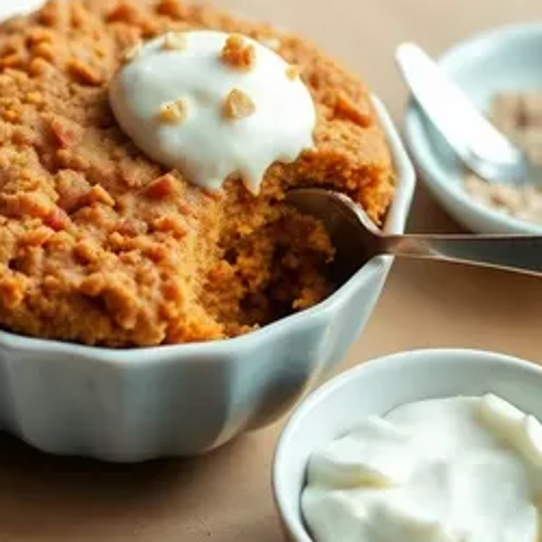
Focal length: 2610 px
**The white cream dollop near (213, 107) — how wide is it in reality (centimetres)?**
4.5 centimetres

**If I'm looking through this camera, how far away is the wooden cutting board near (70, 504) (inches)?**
22.3 inches

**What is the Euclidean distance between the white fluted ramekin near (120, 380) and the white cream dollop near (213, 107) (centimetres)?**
6.5 centimetres

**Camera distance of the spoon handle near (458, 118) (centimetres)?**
65.4 centimetres

